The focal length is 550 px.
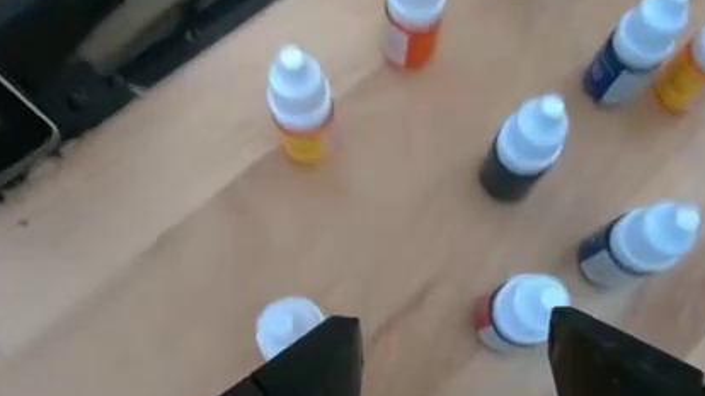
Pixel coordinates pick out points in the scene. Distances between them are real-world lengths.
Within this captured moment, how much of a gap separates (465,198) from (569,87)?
0.06m

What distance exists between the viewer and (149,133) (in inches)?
7.48

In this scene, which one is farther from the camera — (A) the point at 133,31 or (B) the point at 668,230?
(A) the point at 133,31

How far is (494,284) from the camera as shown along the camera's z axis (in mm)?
171

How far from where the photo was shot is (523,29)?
20.2cm

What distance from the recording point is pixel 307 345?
0.278 feet

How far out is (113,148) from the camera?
0.19 meters

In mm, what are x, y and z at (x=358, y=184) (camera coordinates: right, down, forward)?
(3, -4, 183)

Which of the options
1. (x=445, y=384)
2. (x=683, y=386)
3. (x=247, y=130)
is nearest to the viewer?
(x=683, y=386)

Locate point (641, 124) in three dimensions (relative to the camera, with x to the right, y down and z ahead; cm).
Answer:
(10.3, -2.6, 18.8)

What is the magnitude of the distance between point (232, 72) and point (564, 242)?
0.13 meters

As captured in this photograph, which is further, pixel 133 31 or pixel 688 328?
pixel 133 31

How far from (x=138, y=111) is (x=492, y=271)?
128mm

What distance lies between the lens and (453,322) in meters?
0.17

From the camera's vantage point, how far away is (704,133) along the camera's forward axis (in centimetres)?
18.7

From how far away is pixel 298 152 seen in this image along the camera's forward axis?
0.579ft

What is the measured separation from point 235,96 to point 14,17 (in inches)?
2.51

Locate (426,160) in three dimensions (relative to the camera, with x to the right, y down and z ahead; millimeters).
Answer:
(25, -12, 185)

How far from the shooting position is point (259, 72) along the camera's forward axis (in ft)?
0.65

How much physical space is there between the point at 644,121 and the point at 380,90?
94 mm

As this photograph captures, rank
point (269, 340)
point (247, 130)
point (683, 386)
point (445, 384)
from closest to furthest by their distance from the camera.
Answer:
point (683, 386) → point (269, 340) → point (445, 384) → point (247, 130)

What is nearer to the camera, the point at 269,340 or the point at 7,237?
the point at 269,340
